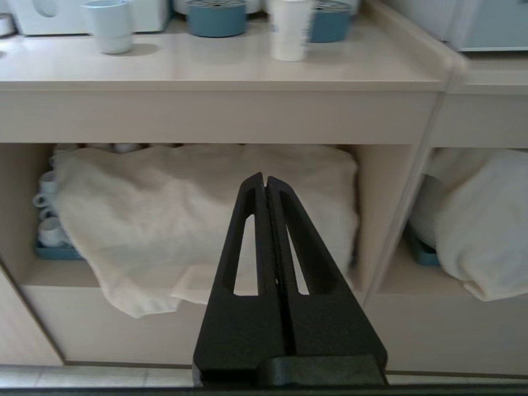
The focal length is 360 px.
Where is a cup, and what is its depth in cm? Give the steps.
Pixel: (105, 31)
Endpoints: (87, 26), (131, 26)
Span in pixels = 131 − 87 = 44 px
True span ≈ 7.1 cm
Distance = focal length × true span ÷ span in pixels = 360 × 7.1 ÷ 44 = 58.1 cm
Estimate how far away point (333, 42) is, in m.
0.648
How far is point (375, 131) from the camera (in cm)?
55.6
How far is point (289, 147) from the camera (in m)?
0.869
